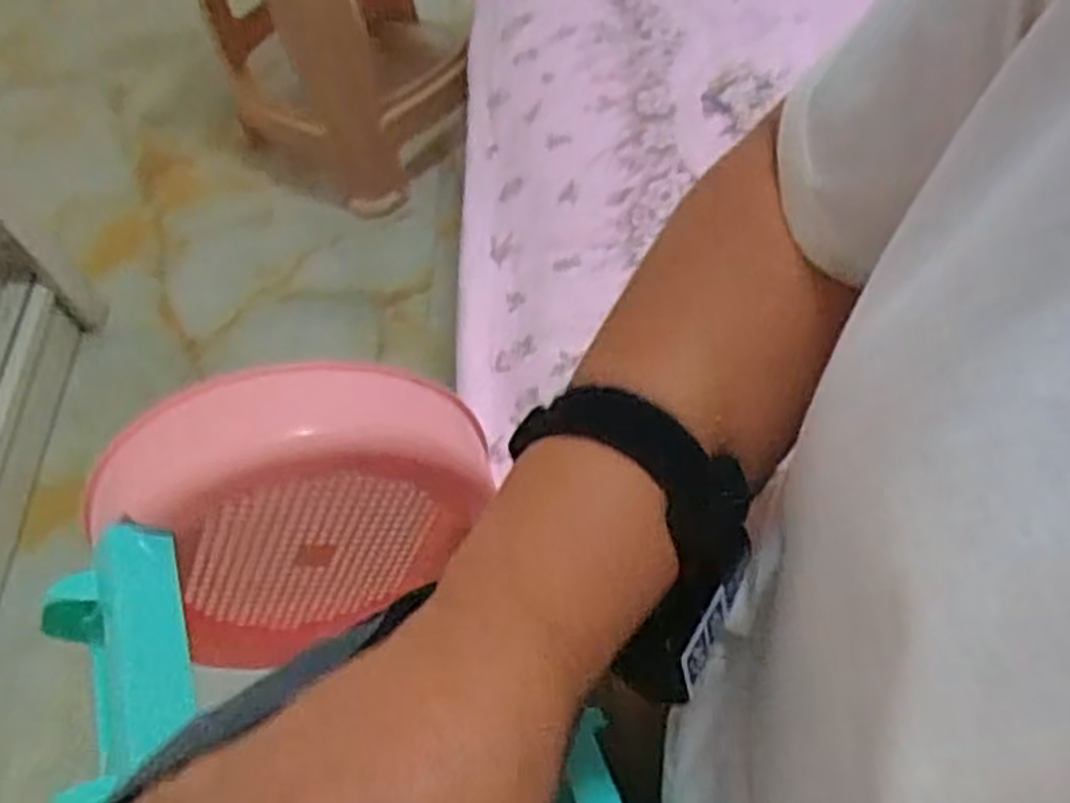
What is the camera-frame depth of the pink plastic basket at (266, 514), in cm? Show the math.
Opposite edges: (90, 539), (402, 371)
Real size across the view ≈ 15.7 cm
Size in the image = √((402 − 90)² + (539 − 371)²) = 354 px
Focal length ≈ 920 px
Distance from the camera = focal length × real size ÷ size in the image = 920 × 15.7 ÷ 354 = 40.8 cm
